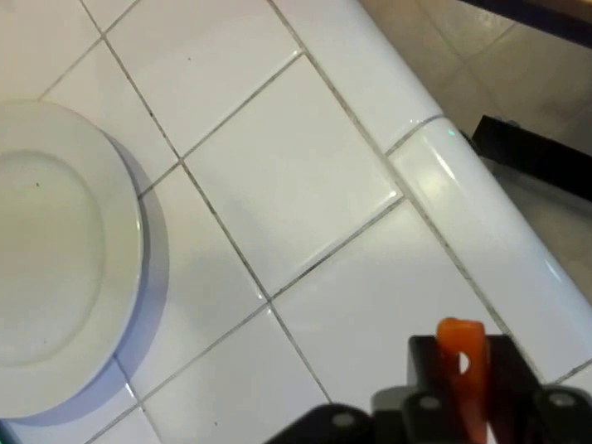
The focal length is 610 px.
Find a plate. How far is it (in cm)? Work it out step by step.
Position in the image: (19, 243)
Edge pixels: (18, 103), (18, 417)
Size in pixels = 417 - 103 = 314 px
Physical size ≈ 20.8 cm
Depth = focal length * physical size / size in pixels = 610 * 20.8 / 314 = 40.4 cm
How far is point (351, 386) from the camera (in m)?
0.349
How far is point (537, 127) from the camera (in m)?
1.310
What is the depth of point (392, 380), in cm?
34.1
